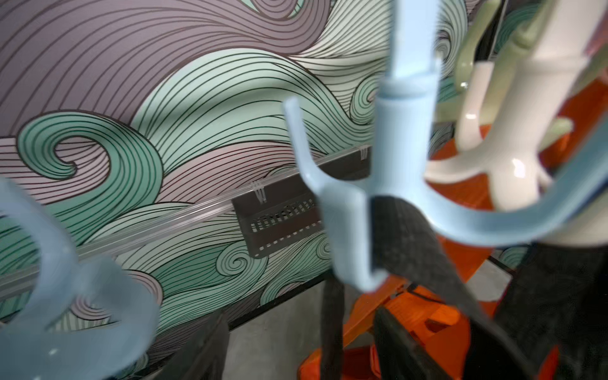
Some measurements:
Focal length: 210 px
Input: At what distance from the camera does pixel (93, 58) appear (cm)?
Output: 30.7 cm
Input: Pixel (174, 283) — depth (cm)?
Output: 53.5 cm
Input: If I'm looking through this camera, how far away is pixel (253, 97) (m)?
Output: 0.422 m
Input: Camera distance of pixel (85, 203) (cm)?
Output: 37.8 cm
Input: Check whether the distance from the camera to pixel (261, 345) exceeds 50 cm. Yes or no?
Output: yes
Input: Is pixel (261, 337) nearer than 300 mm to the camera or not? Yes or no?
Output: no
